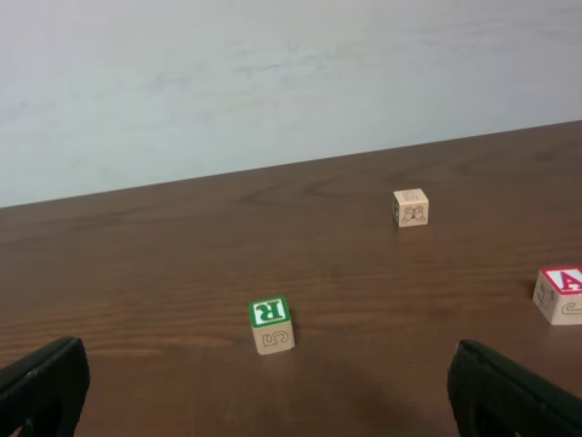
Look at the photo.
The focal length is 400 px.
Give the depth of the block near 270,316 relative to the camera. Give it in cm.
30.1
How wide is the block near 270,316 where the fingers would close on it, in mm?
29
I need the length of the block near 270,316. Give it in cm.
4.1
